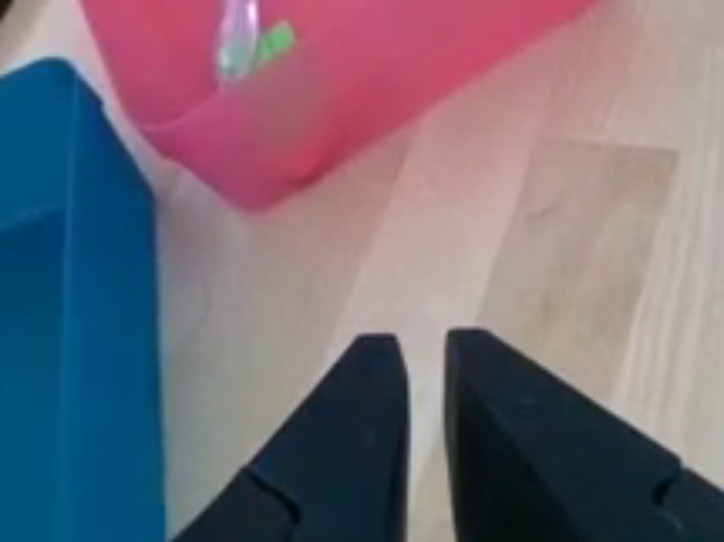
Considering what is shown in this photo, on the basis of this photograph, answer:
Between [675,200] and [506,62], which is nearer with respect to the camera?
[675,200]

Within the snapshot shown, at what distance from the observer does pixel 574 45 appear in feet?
1.262

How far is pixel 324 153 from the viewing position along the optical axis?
1.280ft

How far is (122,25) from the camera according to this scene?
0.440 m

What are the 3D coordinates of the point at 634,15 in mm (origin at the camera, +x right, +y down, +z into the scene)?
(95, -90, 381)

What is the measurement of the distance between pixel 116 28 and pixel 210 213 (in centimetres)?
8.9

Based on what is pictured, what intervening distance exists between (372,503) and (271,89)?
296mm

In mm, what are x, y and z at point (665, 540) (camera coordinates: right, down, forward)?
(18, 16, 67)

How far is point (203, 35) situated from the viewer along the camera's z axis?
0.462m

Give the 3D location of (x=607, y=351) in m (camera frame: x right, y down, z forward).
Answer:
(0.071, 0.023, 0.323)

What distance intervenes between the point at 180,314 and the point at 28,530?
88 mm

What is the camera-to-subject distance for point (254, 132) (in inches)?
14.53

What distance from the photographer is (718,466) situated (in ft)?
0.969

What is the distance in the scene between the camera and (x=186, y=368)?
0.378m

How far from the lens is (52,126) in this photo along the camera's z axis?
40.7cm

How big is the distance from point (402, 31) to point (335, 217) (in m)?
0.070

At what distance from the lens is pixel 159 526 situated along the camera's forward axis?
346mm

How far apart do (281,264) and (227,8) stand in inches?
5.39

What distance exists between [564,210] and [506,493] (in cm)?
27.5

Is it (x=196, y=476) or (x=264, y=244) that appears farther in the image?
(x=264, y=244)
